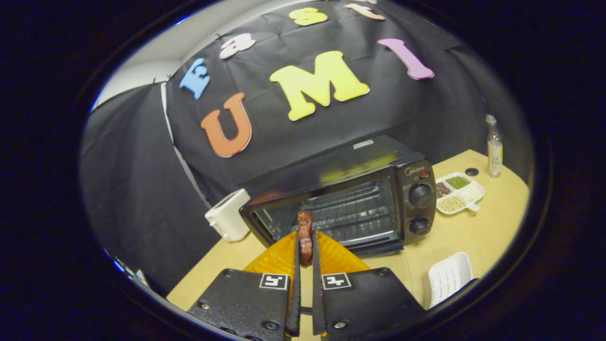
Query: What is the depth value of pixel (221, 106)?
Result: Seen from the camera, pixel (221, 106) lies at a depth of 62.2 cm.
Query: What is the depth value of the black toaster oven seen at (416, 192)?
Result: Seen from the camera, the black toaster oven seen at (416, 192) lies at a depth of 16.8 cm.
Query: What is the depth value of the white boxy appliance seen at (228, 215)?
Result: Seen from the camera, the white boxy appliance seen at (228, 215) lies at a depth of 46.9 cm.
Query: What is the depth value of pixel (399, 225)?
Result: Seen from the camera, pixel (399, 225) lies at a depth of 21.2 cm.
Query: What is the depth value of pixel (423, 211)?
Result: Seen from the camera, pixel (423, 211) lies at a depth of 17.8 cm.
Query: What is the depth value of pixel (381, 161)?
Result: Seen from the camera, pixel (381, 161) lies at a depth of 20.9 cm.
